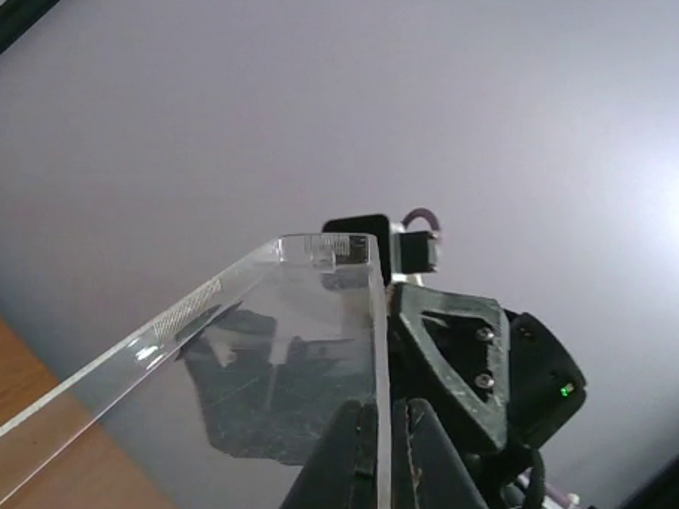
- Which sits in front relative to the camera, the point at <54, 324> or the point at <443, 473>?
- Closer: the point at <443, 473>
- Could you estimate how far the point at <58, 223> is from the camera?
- I'd say 0.778 m.
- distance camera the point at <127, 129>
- 0.771 m.
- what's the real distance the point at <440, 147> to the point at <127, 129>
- About 0.409 m, straight-line.
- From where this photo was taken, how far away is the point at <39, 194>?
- 0.779 m.
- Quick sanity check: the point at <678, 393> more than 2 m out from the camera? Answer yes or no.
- No
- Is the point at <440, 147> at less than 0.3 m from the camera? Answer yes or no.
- No
